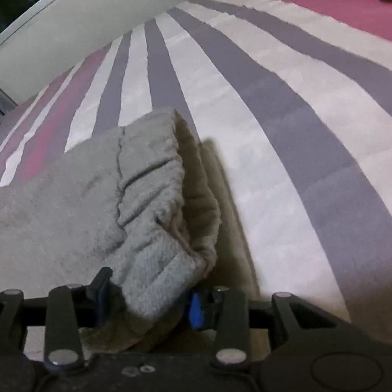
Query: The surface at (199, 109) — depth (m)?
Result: 0.303 metres
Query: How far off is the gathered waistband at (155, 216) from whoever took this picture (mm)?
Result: 130 millimetres
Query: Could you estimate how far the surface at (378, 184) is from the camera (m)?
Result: 0.155 metres
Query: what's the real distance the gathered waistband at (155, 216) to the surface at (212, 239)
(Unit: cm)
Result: 3.5 centimetres
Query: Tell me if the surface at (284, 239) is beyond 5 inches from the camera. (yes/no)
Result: yes
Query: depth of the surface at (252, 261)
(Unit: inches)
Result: 6.4 inches
